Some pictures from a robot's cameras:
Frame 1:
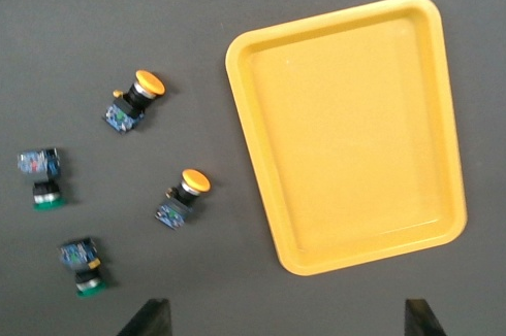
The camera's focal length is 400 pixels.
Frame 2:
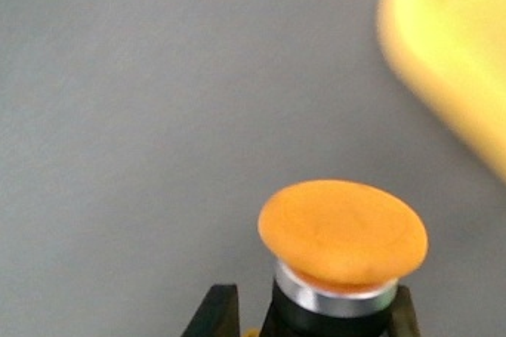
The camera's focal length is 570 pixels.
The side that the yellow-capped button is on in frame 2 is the right.
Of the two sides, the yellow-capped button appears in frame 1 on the left.
